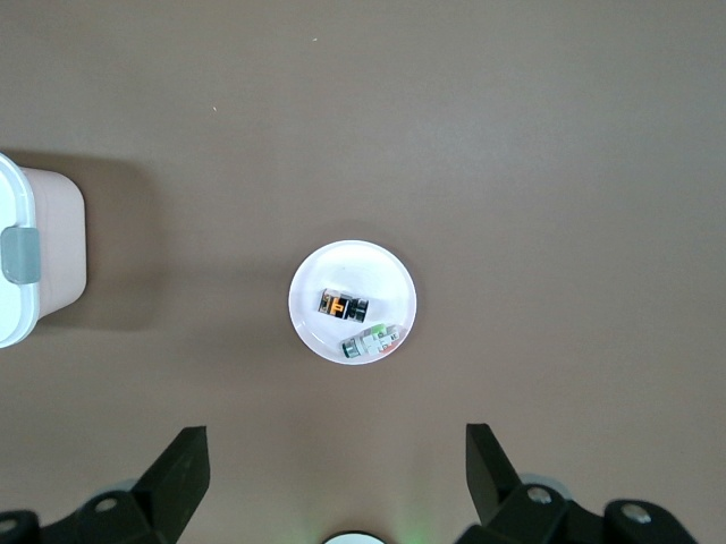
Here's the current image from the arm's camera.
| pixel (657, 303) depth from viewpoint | 0.634 m |
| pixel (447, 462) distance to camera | 0.689 m |
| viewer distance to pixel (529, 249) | 0.627 m |
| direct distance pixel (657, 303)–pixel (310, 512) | 0.628 m |
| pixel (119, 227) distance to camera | 0.644 m |
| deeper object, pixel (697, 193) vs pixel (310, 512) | pixel (310, 512) |
